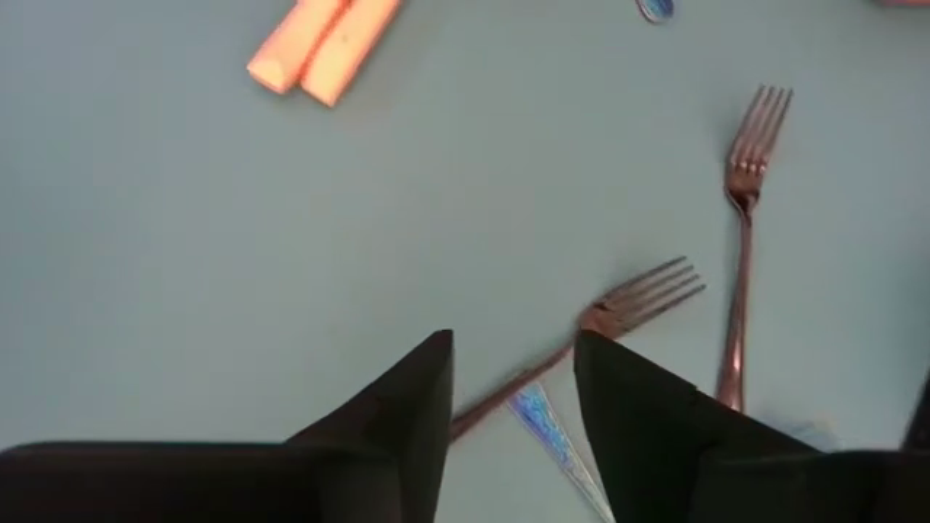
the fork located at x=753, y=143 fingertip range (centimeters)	25
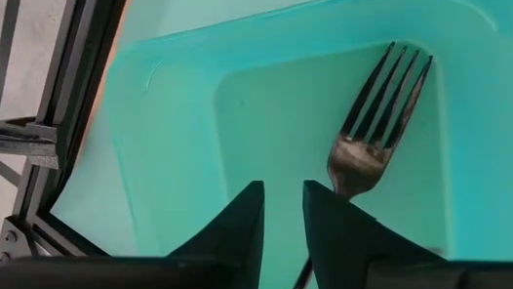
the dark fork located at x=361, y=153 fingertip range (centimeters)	5
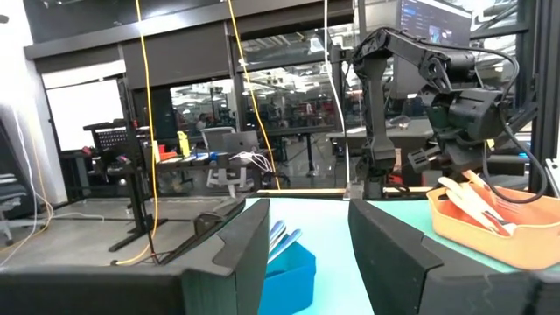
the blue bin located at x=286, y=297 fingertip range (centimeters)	30
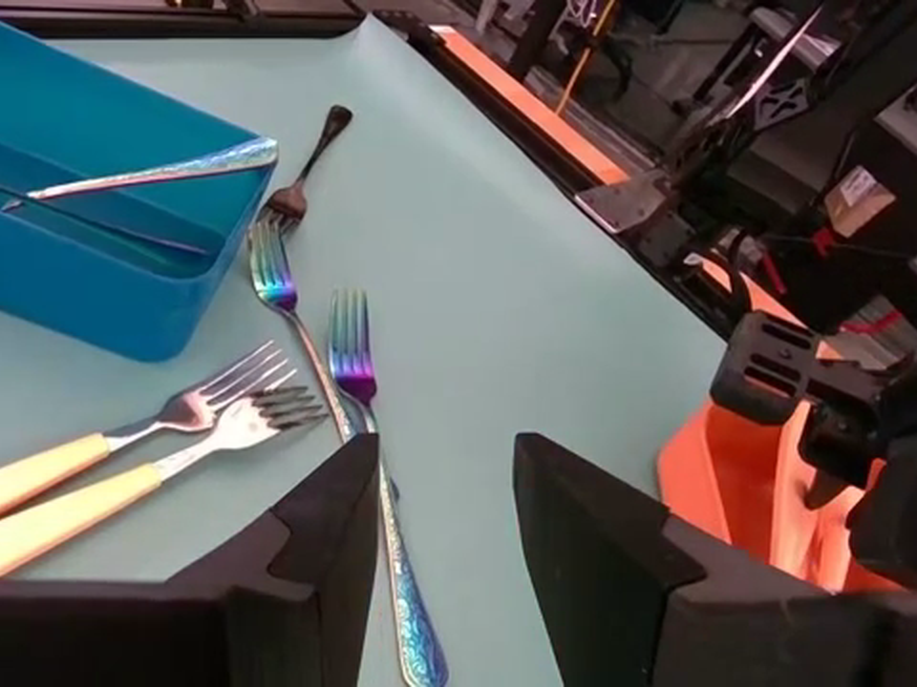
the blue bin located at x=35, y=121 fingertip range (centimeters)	34
